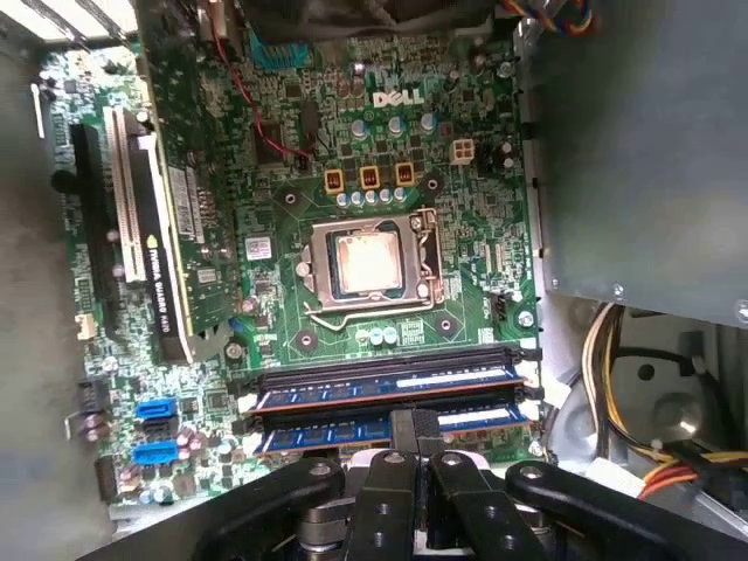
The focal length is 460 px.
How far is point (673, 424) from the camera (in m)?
0.268
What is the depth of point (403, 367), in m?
0.245
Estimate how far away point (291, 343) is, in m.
0.248
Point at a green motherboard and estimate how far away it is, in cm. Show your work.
Pixel: (299, 248)
Edge pixels: (70, 260), (527, 214)
Apparent size = √((527 - 70)² + (260 - 214)²) = 459 px
Real size ≈ 24.4 cm
Distance from the camera = focal length · real size / apparent size = 460 · 24.4 / 459 = 24.5 cm
